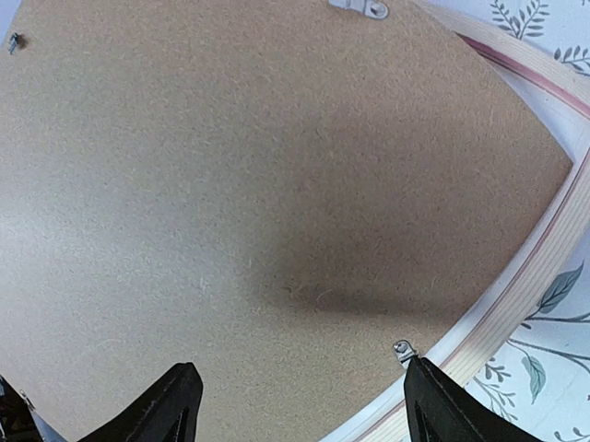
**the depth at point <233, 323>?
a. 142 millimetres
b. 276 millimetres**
a

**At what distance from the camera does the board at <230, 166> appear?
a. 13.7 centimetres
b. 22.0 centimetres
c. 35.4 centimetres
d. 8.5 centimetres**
a

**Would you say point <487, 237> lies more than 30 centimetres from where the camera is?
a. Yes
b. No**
b

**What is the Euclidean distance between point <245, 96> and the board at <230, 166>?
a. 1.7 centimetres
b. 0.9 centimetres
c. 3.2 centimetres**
c

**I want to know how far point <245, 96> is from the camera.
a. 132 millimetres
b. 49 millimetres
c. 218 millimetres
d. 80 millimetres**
a

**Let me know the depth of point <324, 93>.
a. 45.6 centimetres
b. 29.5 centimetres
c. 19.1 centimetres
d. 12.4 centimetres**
d

